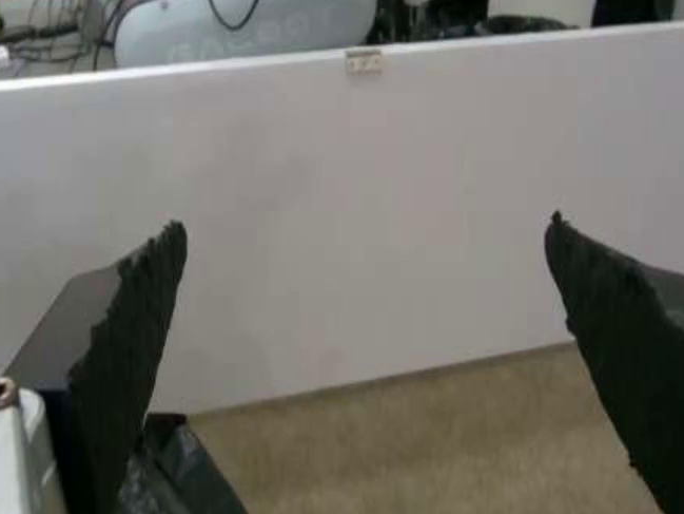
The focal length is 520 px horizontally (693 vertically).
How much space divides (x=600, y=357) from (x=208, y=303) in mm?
659

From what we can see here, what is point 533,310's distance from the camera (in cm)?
87.4

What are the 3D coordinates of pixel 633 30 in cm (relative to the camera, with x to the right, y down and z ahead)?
(40.7, -23.7, 72.7)

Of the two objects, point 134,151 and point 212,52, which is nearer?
point 134,151

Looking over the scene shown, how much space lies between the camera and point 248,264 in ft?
2.345

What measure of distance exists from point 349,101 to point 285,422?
1.284ft

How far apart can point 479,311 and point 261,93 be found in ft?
1.460

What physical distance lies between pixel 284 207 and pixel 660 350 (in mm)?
619

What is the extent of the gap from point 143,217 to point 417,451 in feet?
1.555

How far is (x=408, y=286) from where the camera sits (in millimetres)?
793

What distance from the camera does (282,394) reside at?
81.1 cm

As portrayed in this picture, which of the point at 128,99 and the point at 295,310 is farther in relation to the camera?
the point at 295,310

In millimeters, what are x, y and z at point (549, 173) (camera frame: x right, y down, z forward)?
(309, -93, 776)

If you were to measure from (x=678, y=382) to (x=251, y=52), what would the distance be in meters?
0.967

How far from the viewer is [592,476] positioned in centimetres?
78.7

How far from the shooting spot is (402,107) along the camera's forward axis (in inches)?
26.82

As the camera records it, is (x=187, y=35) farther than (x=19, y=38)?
No

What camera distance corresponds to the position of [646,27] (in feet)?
2.400

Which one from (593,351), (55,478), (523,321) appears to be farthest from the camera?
(523,321)

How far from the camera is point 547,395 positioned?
888 mm

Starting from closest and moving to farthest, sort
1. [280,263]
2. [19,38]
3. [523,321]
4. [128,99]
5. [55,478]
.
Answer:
[55,478] → [128,99] → [280,263] → [523,321] → [19,38]

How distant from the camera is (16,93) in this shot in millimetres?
570

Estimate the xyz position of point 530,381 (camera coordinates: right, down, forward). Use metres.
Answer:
(0.328, 0.163, 0.907)
